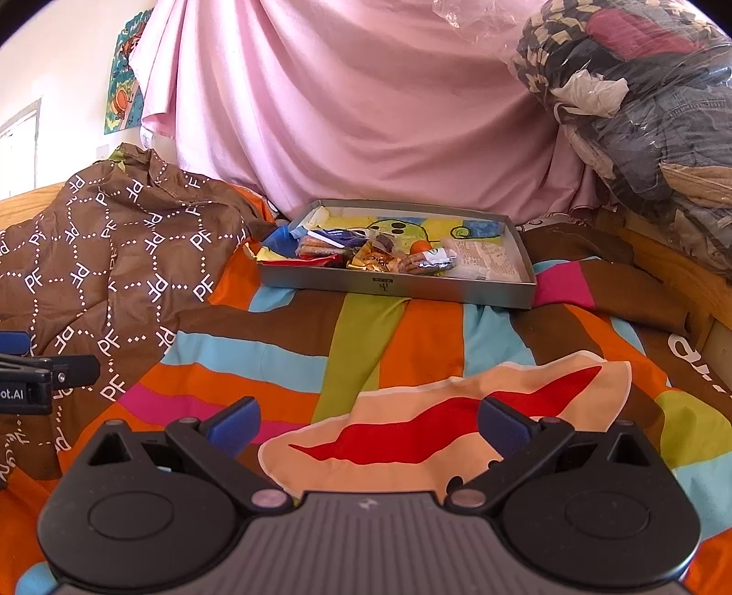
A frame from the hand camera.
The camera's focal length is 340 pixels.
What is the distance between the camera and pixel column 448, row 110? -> 53.0 cm, roughly.
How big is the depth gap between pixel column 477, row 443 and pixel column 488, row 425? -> My estimate is 11.8 cm.
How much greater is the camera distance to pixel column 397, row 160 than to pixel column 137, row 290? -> 21.1 cm more distance.
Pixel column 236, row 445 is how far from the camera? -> Roughly 10.3 cm from the viewpoint.
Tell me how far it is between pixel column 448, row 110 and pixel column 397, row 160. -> It's about 14.3 cm.
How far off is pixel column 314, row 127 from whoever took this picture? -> I'd say 55.3 cm.
